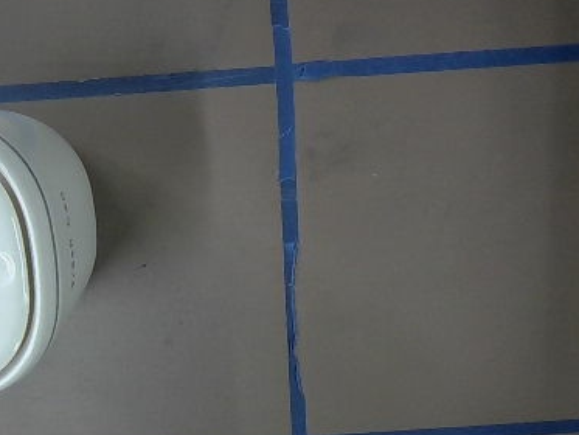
Please report the distance between the lens and the spot at (572, 347). [m]
0.464 m
Could you estimate how far the spot at (120, 93) is from the camera (m)?
0.417 m
What distance separates the spot at (225, 342) from the camera (m)?
0.449 m
Estimate the true distance between the spot at (120, 93) and the spot at (572, 347). [m]
0.319 m
Quick one: depth of the spot at (263, 204) (m)?
0.434 m
Judging from the image, how far is the spot at (460, 140) from the spot at (225, 342) (m)?
0.187 m
